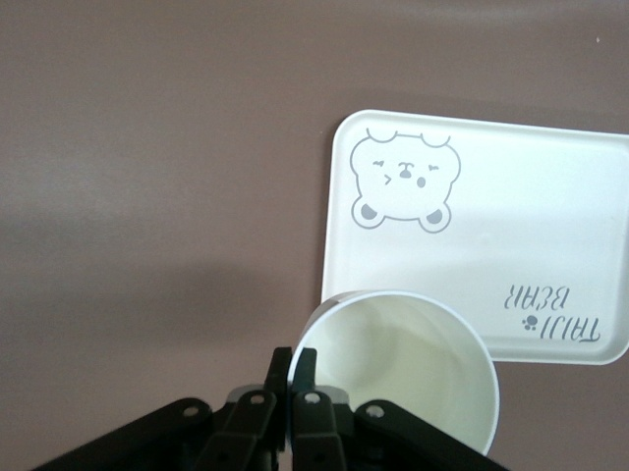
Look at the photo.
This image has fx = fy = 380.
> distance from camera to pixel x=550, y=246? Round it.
14 in
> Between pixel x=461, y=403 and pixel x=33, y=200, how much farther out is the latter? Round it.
6 in
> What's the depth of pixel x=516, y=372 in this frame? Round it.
15 in
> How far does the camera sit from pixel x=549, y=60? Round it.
14 in
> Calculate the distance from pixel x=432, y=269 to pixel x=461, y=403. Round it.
8 in
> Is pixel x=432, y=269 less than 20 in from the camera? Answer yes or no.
yes
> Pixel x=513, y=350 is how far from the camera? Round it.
14 in
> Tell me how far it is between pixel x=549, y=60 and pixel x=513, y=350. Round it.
11 in
